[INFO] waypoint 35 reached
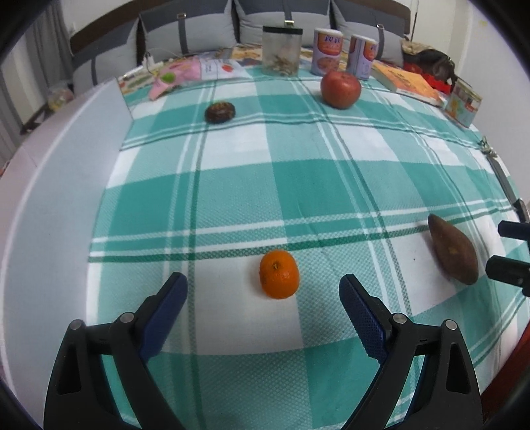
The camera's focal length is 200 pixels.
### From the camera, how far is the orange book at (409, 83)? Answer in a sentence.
Measured from the camera, the orange book at (409, 83) is 35.7 cm away.

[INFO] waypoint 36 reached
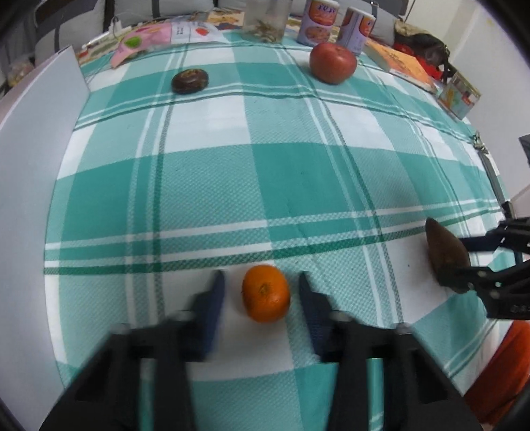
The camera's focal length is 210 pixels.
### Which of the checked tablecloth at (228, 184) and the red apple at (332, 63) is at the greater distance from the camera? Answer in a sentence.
Comparing how far the checked tablecloth at (228, 184) and the red apple at (332, 63) are from the camera, the farther is the red apple.

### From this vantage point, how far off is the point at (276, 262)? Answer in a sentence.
The depth of the point at (276, 262) is 13.7 cm.

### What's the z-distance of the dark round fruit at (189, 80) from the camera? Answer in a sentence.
The dark round fruit at (189, 80) lies at roughly 19.0 cm from the camera.

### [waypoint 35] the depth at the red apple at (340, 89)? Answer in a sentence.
The red apple at (340, 89) lies at roughly 24.6 cm from the camera.

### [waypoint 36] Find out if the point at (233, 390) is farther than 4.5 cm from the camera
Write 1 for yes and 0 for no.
1

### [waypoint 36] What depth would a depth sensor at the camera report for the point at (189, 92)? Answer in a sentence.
Looking through the camera, the point at (189, 92) is about 19.8 cm away.

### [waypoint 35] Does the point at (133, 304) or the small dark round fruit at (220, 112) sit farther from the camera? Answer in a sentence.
Given the point at (133, 304) and the small dark round fruit at (220, 112), the farther one from the lens is the small dark round fruit at (220, 112).

